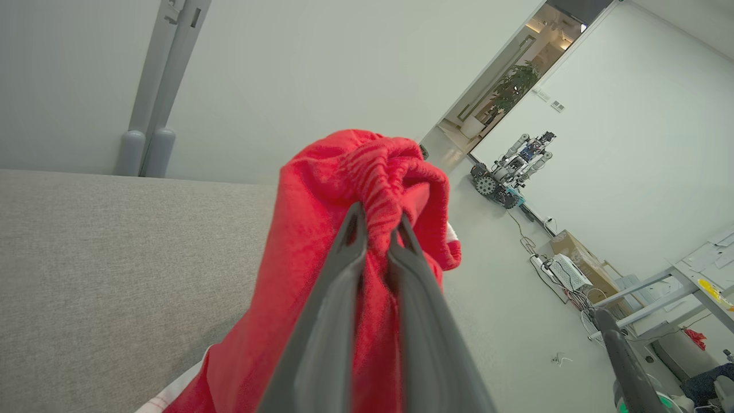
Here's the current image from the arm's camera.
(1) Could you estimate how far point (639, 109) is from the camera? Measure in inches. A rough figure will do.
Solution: 110 in
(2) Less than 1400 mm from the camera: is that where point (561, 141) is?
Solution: no
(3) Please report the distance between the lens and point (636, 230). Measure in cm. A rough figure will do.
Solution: 279 cm
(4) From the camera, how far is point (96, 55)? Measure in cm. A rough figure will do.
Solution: 40 cm
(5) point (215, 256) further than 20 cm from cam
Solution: yes
